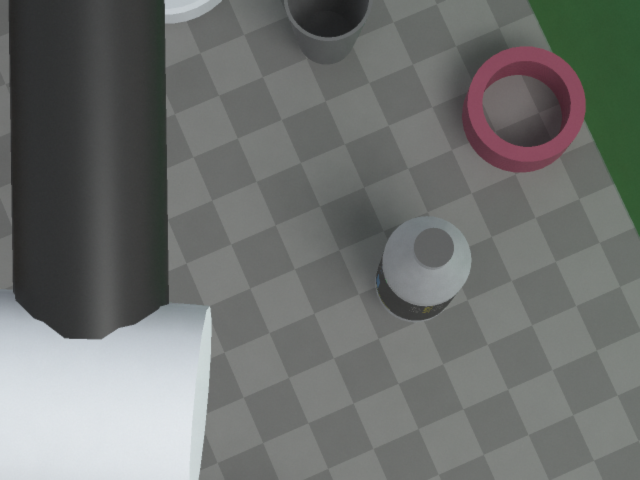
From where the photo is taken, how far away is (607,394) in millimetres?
1379

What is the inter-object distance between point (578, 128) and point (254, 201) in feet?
0.94

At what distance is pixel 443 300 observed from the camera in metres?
1.25

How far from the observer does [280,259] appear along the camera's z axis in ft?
4.58

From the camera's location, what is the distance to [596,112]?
2.06 m

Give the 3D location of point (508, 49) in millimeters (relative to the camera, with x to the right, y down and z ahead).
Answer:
(163, -164, 1376)

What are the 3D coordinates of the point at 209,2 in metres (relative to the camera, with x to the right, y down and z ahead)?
(-0.097, -0.209, 1.403)

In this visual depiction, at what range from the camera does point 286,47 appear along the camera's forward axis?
56.07 inches

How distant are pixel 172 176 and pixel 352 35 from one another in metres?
0.21

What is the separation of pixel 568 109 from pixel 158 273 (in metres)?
0.66

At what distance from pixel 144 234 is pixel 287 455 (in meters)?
0.60

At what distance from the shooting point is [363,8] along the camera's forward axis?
4.417 feet

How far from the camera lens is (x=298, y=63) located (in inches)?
55.98

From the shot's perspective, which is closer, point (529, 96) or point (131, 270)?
point (131, 270)

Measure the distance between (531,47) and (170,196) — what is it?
0.34m

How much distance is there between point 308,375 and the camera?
4.525 feet

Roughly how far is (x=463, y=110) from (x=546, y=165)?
0.09 metres

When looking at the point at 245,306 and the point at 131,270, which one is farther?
the point at 245,306

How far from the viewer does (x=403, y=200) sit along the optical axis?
1404mm

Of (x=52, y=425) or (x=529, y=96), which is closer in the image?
(x=52, y=425)

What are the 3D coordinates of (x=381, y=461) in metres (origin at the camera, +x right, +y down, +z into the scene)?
(0.053, 0.190, 1.368)
